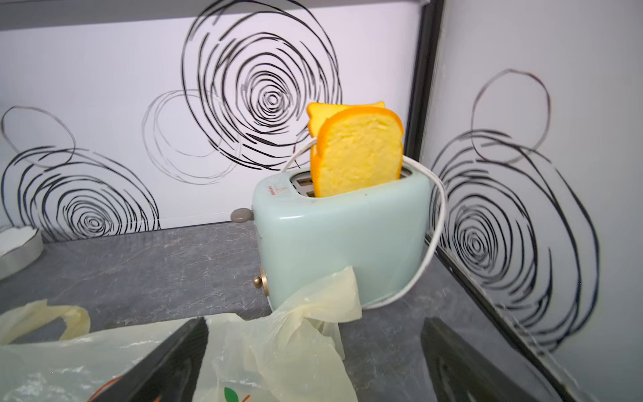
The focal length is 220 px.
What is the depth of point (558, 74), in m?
0.242
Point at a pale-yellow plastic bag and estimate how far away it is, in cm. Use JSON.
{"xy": [273, 357], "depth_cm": 20.2}
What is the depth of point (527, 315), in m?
0.302
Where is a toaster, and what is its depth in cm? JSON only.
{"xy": [362, 229], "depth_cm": 24.5}
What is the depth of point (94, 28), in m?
0.395
